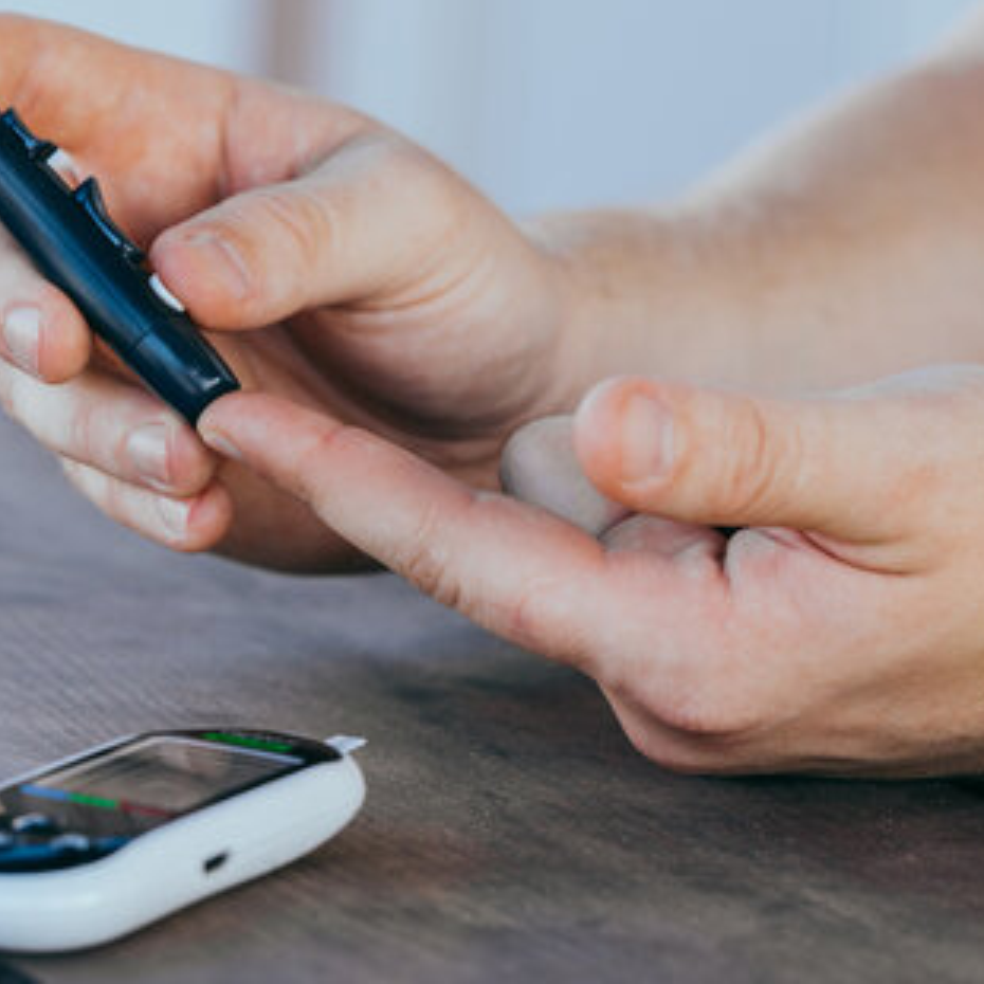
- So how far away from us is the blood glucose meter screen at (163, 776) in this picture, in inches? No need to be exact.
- It's 24 in away.
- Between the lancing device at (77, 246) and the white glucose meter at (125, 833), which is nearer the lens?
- The white glucose meter, I think.
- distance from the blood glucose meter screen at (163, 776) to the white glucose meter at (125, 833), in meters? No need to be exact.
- ~0.04 m
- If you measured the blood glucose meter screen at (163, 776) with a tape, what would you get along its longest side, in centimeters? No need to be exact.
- around 5 cm
